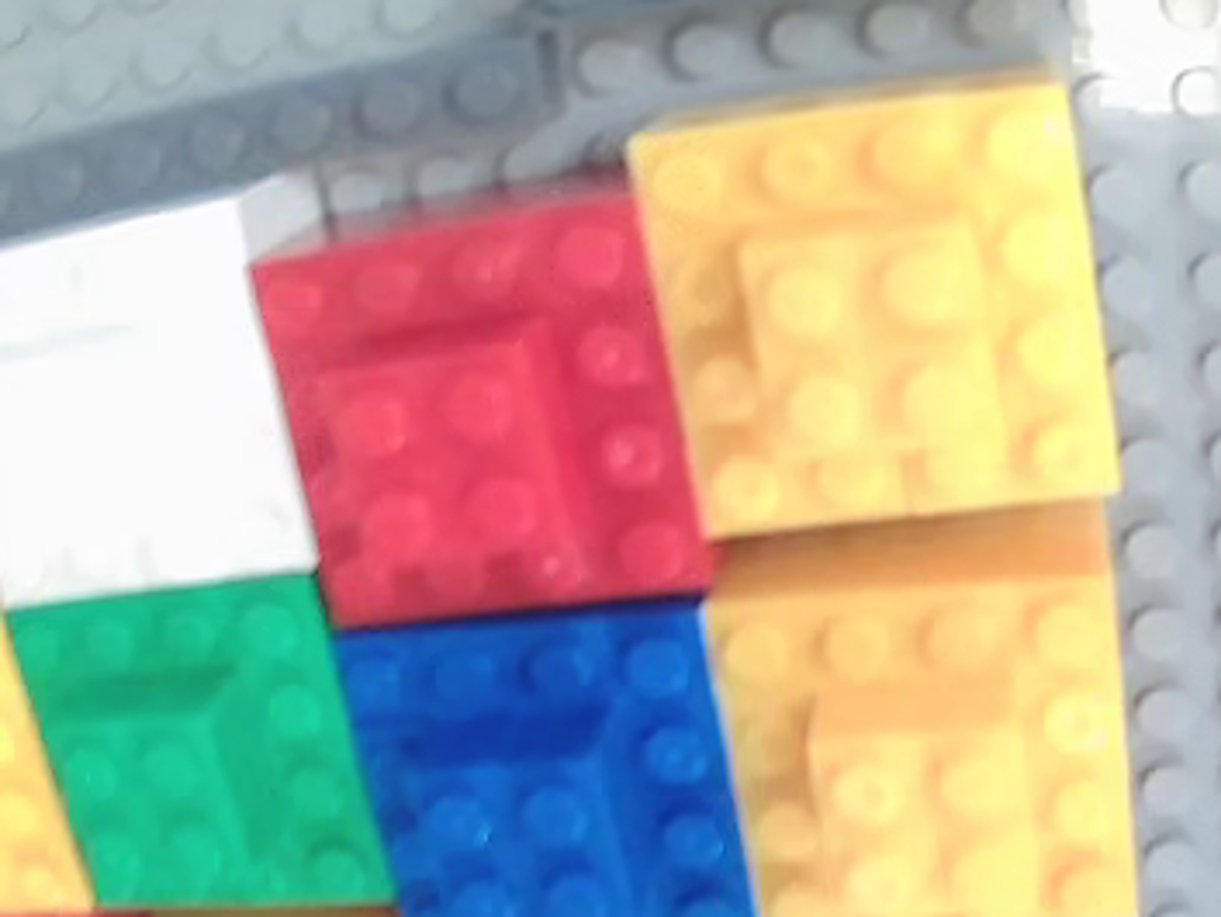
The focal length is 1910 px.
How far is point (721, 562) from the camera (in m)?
0.15
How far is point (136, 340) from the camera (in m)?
0.14
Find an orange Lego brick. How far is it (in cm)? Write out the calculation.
Position in the image: (925, 714)
Edges: (733, 743), (1123, 714)
Size in the image = sqrt((1123 - 733)**2 + (743 - 714)**2) = 391 px
Real size ~ 3.1 cm
Depth = focal length * real size / size in the image = 1910 * 3.1 / 391 = 15.1 cm
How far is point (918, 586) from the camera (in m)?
0.15
